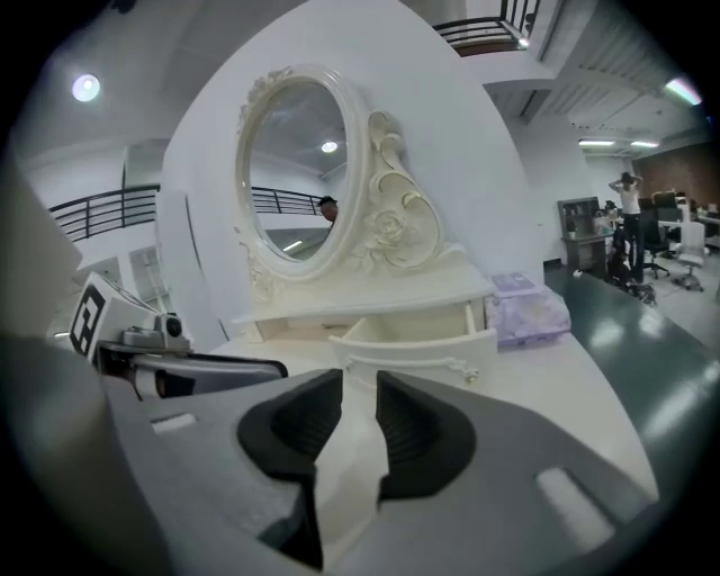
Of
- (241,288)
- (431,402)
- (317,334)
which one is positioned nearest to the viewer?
(431,402)

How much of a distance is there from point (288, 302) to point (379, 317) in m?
0.374

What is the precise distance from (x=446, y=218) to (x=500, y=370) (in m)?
0.255

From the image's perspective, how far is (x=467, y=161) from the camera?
231 millimetres

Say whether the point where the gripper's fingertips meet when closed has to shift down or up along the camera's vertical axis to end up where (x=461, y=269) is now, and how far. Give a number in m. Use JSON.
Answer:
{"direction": "up", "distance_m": 0.085}

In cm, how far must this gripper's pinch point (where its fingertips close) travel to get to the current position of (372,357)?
6.5

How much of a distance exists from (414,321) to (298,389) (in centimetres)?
19.5

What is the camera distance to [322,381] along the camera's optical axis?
85 millimetres

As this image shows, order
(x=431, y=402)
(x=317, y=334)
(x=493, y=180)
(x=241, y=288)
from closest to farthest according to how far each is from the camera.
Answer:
(x=431, y=402)
(x=493, y=180)
(x=317, y=334)
(x=241, y=288)

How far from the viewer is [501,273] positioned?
0.256m

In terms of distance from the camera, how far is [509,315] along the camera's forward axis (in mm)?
161

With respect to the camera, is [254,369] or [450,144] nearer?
[254,369]

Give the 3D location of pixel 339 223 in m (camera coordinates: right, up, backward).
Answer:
(-0.046, 0.137, -0.343)

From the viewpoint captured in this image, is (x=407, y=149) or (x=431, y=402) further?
(x=407, y=149)

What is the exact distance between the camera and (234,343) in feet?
1.864

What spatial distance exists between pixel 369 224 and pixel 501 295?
0.845 ft

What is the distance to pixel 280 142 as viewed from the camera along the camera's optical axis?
0.405 m

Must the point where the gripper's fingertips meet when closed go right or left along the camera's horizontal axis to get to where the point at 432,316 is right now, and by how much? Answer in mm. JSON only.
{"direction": "right", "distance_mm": 104}

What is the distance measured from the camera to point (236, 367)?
0.090m

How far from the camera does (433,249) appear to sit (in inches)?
11.10

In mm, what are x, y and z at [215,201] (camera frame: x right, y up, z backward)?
(-727, 433, -638)

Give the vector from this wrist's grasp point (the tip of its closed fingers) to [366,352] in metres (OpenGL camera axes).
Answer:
(0.013, -0.013, -0.062)

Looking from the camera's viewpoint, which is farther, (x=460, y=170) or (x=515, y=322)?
(x=460, y=170)

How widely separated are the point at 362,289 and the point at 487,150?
37.4 centimetres

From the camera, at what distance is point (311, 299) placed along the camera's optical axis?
46.4 centimetres

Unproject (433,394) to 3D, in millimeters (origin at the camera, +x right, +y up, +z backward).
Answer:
(35, -51, -69)
